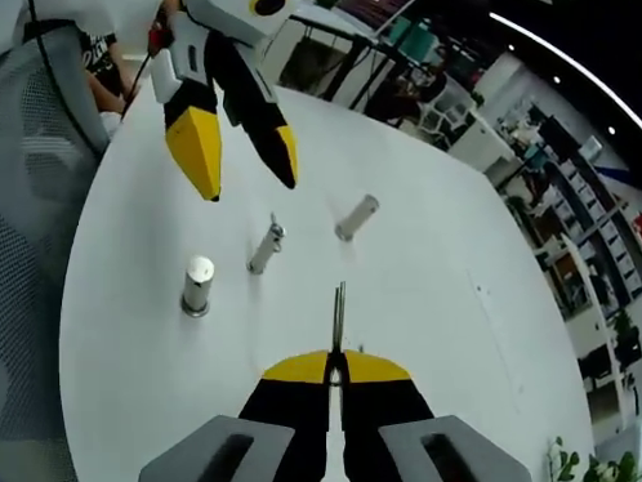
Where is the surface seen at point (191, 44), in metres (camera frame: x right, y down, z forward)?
(-0.074, -0.111, 0.113)

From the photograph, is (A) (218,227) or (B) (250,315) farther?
(A) (218,227)

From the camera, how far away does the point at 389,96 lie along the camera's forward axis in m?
2.08

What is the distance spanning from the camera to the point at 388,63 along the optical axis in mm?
1777

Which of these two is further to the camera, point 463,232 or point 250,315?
point 463,232

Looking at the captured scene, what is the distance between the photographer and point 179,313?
7.88 inches

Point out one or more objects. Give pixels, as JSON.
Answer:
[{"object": "cotter pin", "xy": [337, 309]}]

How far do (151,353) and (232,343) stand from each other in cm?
7.0

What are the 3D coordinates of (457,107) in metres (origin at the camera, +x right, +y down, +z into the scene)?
(1.684, -1.638, 2.807)

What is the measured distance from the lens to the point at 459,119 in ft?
9.73

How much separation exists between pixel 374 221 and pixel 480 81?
6.10 meters

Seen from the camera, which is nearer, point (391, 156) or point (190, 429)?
point (190, 429)

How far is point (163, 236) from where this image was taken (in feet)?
0.75

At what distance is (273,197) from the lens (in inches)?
12.84

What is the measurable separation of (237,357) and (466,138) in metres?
3.62

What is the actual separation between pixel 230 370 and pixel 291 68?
2.24 m

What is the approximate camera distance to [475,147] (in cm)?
290.3

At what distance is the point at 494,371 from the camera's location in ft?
1.11
